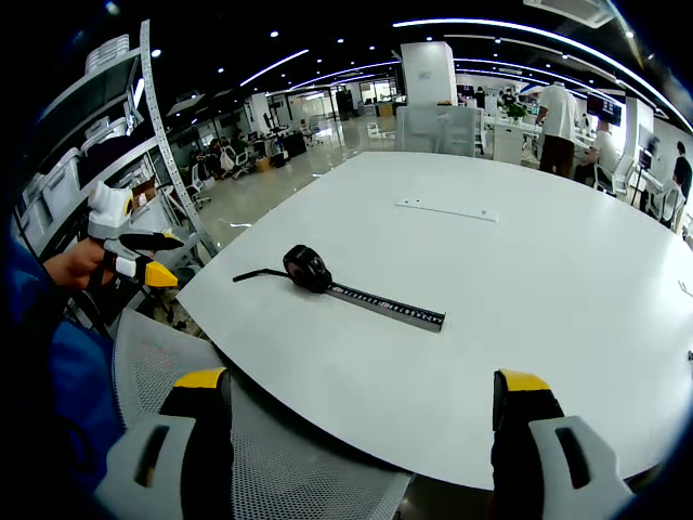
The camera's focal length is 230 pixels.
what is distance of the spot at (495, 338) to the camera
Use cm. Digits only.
29.8
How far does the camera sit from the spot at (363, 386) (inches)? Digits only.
11.4
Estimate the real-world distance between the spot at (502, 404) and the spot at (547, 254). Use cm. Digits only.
51.5
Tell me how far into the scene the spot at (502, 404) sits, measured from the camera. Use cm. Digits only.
6.7
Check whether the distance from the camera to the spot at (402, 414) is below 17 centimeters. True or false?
False
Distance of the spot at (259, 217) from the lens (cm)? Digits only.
280.2
